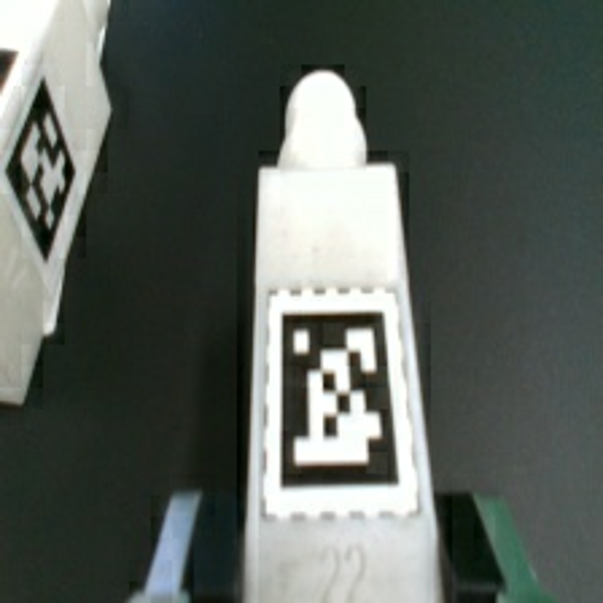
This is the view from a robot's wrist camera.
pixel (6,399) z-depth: 104 mm
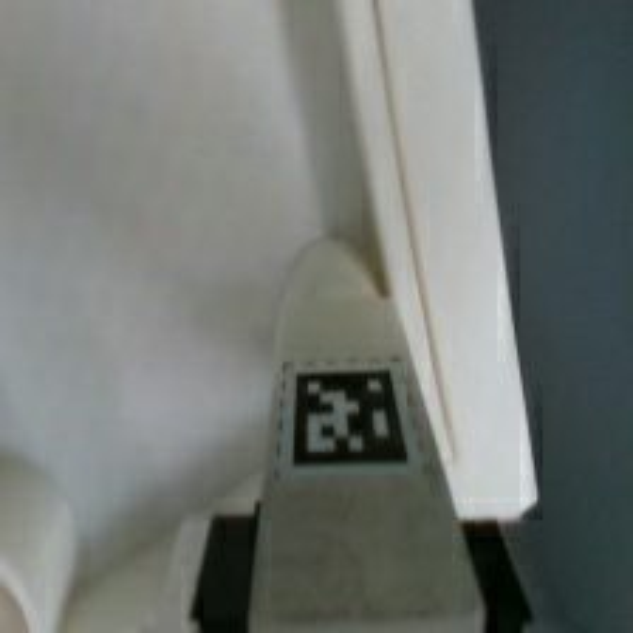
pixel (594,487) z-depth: 170 mm
